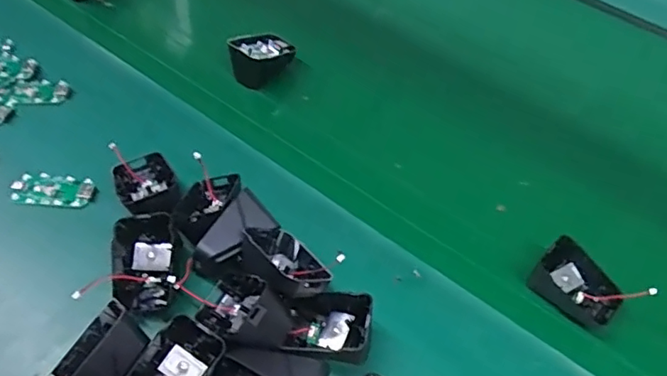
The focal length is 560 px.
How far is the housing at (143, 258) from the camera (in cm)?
40.3
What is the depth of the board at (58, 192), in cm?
45.9
